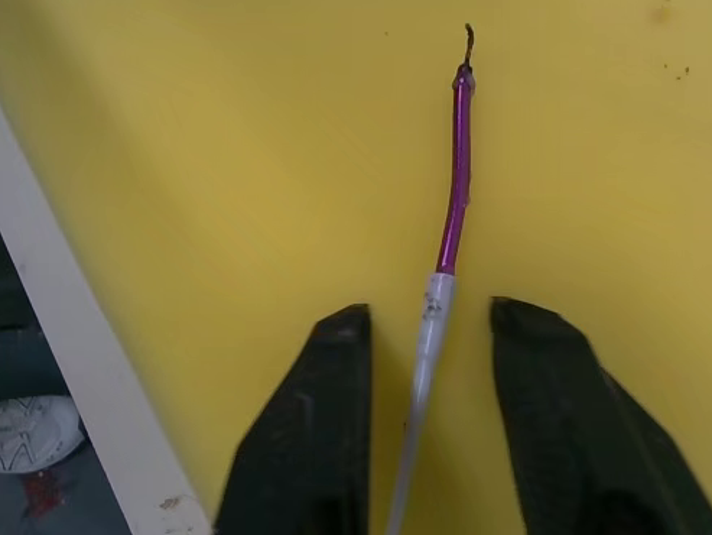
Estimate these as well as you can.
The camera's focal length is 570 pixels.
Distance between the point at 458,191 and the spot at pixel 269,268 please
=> 41 mm.
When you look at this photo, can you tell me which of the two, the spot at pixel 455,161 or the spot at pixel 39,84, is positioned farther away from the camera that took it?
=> The spot at pixel 39,84.
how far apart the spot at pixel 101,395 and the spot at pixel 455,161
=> 87 mm.
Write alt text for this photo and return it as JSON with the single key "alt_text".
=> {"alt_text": "A slender purple and pale stick with a dark tip lies between two black gripper fingers over a yellow surface."}
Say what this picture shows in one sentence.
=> Two dark gripper fingers sit on either side of a thin, purple and whitish stick-like object with a dark, wispy tip, against a yellow surface with a white edge.
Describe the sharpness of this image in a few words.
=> Somewhat soft and slightly blurry
